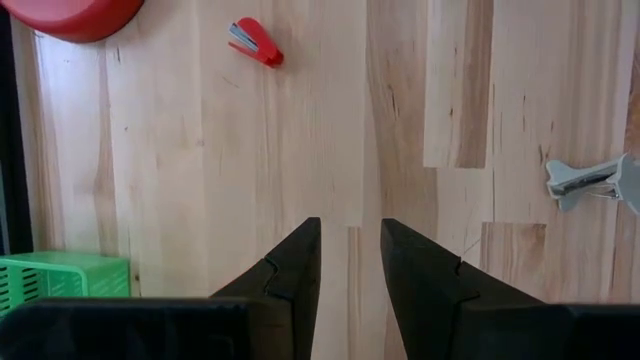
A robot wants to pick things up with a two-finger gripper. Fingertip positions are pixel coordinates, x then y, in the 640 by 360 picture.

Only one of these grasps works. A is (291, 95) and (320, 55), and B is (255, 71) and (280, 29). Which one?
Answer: B

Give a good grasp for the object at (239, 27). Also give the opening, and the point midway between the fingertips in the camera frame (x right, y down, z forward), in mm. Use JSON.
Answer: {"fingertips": [[245, 71], [274, 15]], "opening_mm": 47, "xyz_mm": [-49, -109, 252]}

